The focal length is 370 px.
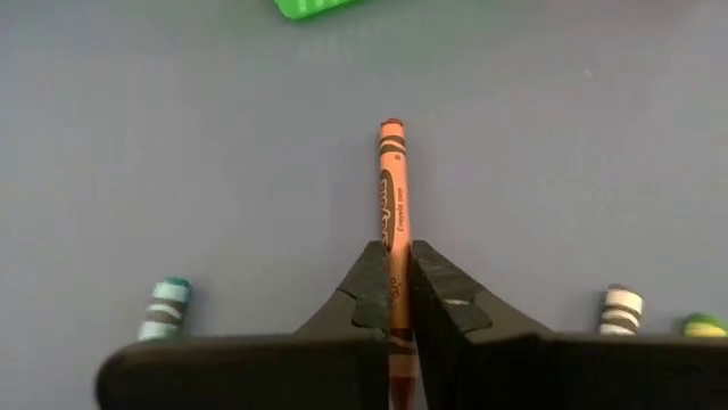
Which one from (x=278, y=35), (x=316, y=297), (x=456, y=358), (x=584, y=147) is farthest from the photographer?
(x=278, y=35)

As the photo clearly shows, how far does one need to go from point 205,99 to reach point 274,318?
0.293 feet

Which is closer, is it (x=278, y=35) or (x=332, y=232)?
(x=332, y=232)

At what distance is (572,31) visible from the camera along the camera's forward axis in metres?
0.165

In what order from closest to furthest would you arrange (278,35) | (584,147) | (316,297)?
(316,297) → (584,147) → (278,35)

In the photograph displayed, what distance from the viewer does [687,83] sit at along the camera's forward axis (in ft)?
0.502

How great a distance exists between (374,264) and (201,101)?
0.329ft

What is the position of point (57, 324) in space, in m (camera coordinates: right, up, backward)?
(-0.090, -0.036, -0.108)

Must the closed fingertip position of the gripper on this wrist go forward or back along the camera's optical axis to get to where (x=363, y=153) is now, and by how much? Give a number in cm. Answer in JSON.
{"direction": "forward", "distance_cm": 2.6}

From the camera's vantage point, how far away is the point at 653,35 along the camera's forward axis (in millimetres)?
165

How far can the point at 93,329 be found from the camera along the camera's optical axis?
4.22 inches

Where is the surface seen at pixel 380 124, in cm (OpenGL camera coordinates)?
(0.6, 2.9, -14.1)

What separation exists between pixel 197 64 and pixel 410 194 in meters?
0.103

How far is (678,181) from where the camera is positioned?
0.436ft

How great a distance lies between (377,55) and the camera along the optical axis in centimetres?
15.6

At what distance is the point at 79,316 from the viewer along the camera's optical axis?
109mm

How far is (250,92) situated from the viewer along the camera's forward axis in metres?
0.146

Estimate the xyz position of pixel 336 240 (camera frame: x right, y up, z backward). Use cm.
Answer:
(-0.9, -1.2, -12.1)

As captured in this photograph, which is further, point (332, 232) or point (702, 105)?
point (702, 105)

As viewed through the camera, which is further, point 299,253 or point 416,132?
point 416,132

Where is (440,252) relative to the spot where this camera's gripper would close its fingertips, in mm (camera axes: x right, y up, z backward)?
(14, 3, -11)

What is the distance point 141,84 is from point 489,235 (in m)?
0.144

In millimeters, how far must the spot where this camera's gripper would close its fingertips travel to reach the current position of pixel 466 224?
30

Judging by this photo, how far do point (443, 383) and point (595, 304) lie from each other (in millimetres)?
71

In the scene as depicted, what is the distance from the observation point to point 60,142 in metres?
0.134

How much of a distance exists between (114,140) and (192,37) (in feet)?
0.186

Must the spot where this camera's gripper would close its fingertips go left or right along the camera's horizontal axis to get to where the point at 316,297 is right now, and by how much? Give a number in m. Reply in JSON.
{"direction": "left", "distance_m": 0.025}
